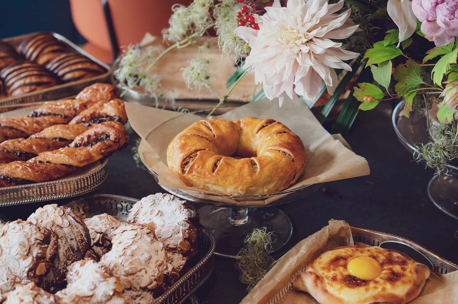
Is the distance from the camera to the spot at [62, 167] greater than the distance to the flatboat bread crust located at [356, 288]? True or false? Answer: True
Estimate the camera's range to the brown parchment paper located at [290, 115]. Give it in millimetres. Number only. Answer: 1122
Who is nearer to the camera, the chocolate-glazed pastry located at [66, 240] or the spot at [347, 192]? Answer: chocolate-glazed pastry located at [66, 240]
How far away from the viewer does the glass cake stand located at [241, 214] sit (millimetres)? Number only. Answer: 1046
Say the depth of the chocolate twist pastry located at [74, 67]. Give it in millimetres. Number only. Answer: 1480
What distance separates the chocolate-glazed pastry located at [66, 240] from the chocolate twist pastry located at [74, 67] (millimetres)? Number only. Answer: 731
